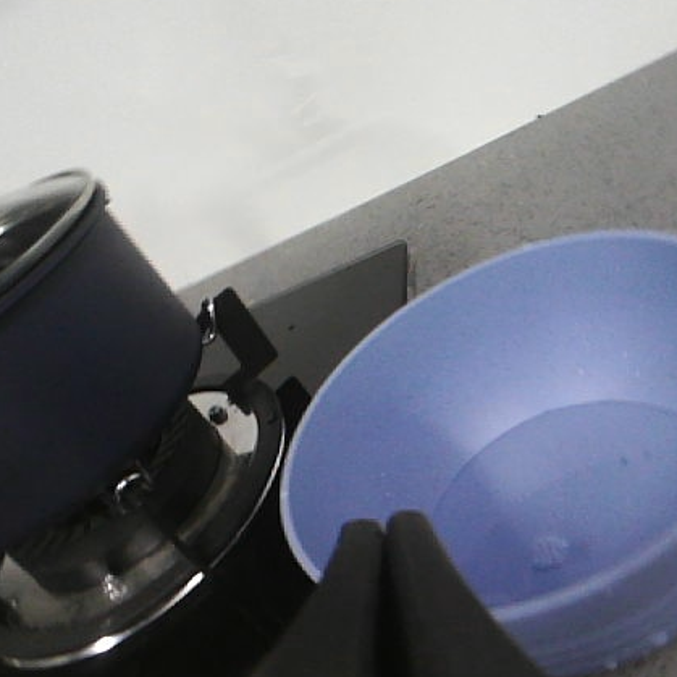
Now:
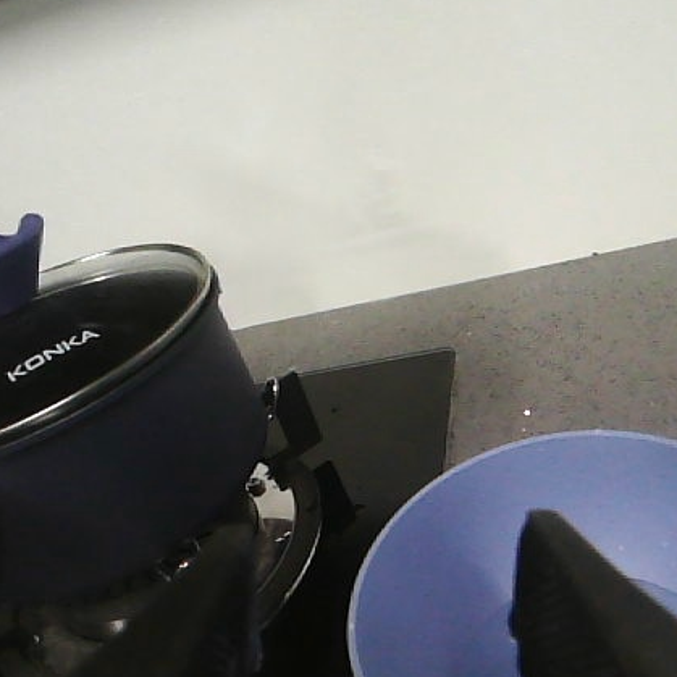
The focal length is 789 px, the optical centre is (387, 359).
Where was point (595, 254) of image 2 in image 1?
[539, 116]
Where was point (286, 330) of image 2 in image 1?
[240, 269]
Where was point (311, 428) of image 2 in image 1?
[262, 346]
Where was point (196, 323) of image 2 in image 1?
[79, 232]
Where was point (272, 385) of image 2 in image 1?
[207, 305]
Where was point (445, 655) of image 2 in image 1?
hidden
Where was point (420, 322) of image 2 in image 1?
[371, 226]
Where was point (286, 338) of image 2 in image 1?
[241, 277]
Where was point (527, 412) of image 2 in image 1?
hidden
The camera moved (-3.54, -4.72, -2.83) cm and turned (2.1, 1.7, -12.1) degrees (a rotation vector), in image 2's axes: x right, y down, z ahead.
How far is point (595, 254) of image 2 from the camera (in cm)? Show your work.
In image 1: (539, 116)
Lens distortion: small
Corrected for the turn = (539, 116) rotated by (-2.1, -1.7, 12.1) degrees = (557, 183)
Shift in y = 183 - 254 = -71 px
Pixels from centre = 183 - 359 = -176 px
Depth = (focal length * move down - pixels from centre * move ahead) / shift = (789 * (-4.72) - (-176) * (-2.83)) / (-71) = (-3724.08 - 498.08) / (-71) = -4222.16 / (-71) = 59.5 cm
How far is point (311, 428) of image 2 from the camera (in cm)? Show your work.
In image 1: (262, 346)
Lens distortion: small
Corrected for the turn = (262, 346) rotated by (-2.1, -1.7, 12.1) degrees = (241, 346)
Shift in y = 346 - 428 = -82 px
Pixels from centre = 346 - 359 = -13 px
Depth = (focal length * move down - pixels from centre * move ahead) / shift = (789 * (-4.72) - (-13) * (-2.83)) / (-82) = (-3724.08 - 36.79) / (-82) = -3760.87 / (-82) = 45.9 cm
